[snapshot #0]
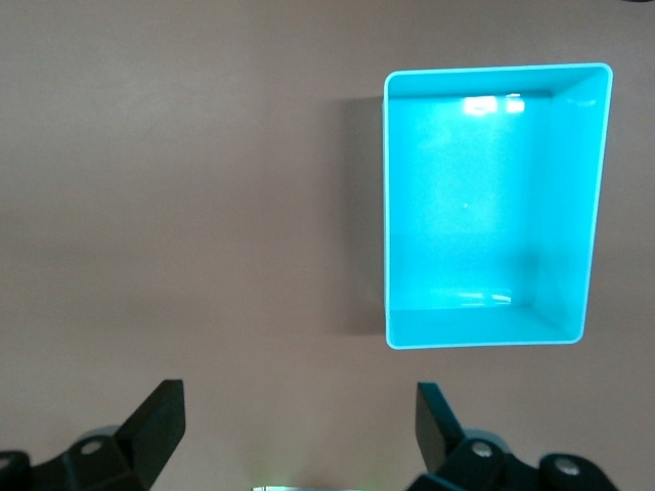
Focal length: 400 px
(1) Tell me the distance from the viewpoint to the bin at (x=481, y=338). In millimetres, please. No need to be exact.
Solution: about 490 mm
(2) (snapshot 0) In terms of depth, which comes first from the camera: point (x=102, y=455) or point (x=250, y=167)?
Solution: point (x=102, y=455)
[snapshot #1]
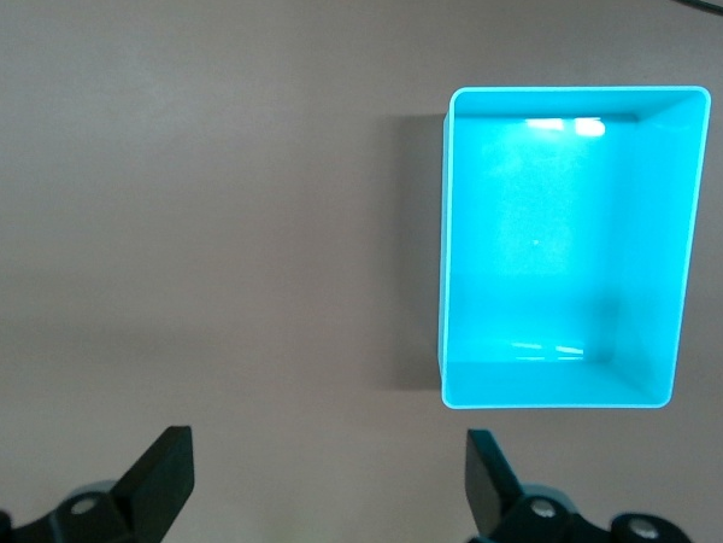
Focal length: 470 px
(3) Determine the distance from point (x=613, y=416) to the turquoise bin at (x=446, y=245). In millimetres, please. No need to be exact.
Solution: about 340 mm
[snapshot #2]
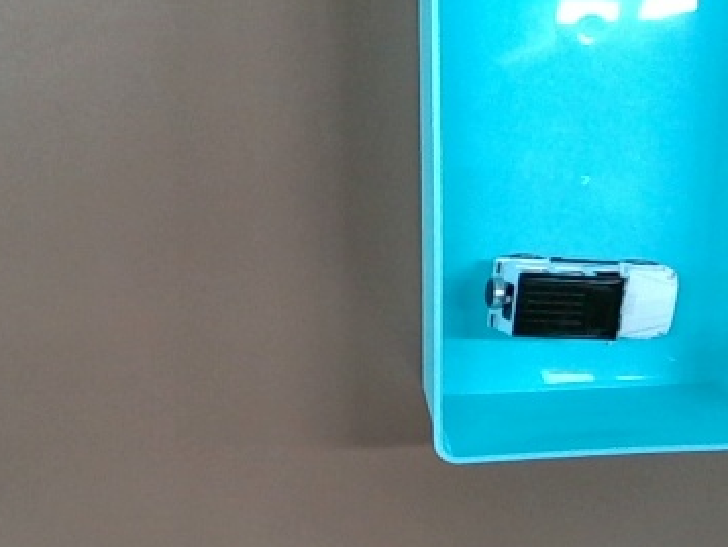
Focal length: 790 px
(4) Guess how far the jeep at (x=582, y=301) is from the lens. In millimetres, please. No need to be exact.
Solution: about 528 mm
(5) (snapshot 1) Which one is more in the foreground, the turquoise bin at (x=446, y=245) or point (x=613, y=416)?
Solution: the turquoise bin at (x=446, y=245)
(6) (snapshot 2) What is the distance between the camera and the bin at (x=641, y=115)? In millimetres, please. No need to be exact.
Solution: about 568 mm
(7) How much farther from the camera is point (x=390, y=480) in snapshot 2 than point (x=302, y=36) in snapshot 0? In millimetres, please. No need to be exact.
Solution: 92 mm
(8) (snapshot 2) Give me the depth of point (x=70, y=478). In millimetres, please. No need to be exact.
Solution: about 570 mm
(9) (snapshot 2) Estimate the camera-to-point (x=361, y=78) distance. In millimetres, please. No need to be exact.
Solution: about 546 mm
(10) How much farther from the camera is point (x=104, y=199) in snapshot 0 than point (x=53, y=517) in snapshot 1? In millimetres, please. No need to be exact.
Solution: 448 mm
